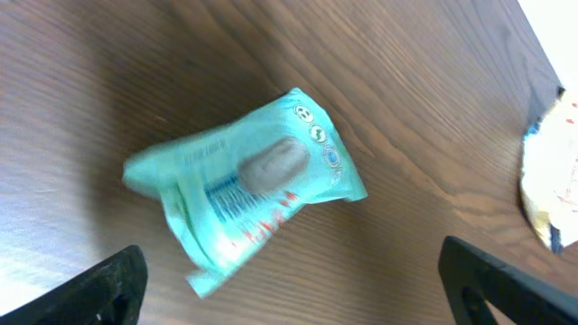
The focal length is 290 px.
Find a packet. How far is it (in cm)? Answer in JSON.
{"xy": [548, 184], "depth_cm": 41.2}
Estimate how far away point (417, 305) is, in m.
0.276
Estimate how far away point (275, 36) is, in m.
0.197
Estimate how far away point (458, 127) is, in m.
0.325
